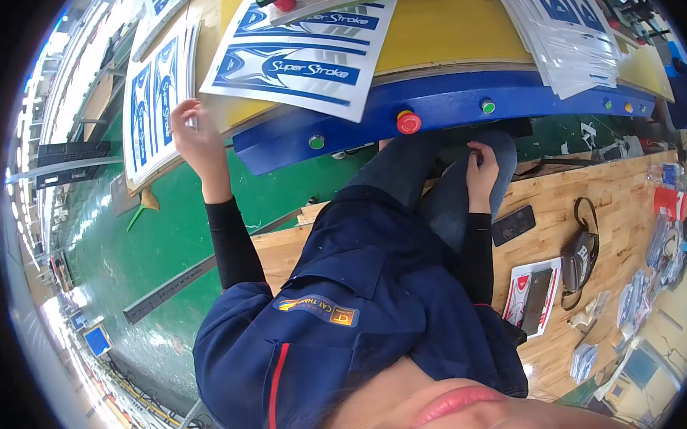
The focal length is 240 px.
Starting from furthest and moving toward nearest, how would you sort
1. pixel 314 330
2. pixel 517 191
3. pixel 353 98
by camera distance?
pixel 517 191
pixel 353 98
pixel 314 330

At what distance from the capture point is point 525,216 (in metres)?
0.532

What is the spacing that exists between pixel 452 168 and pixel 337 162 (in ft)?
2.937

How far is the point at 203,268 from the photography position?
1.691ft

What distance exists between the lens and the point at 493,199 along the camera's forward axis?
436 millimetres

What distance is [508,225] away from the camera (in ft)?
1.792

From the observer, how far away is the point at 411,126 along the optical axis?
34.7 cm

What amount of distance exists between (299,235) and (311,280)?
1.383ft

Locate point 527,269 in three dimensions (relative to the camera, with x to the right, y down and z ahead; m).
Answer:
(0.589, 0.180, 0.568)

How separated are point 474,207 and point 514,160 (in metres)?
0.207

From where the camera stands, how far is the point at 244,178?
4.741 ft

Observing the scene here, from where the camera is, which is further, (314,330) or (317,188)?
(317,188)

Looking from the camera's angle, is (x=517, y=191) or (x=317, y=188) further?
(x=317, y=188)

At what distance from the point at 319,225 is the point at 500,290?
0.603m

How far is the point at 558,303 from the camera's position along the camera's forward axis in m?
0.559

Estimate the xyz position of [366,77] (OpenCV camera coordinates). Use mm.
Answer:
(29, -201, 299)

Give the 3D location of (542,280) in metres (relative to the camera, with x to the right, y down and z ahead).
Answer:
(0.648, 0.219, 0.541)

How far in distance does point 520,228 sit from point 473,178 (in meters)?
0.315

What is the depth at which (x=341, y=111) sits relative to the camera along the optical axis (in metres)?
0.321

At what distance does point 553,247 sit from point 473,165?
0.495m

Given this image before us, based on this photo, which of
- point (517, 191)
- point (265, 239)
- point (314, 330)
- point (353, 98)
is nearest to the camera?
point (314, 330)

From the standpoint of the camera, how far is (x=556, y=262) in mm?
535

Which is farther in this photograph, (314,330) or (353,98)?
(353,98)
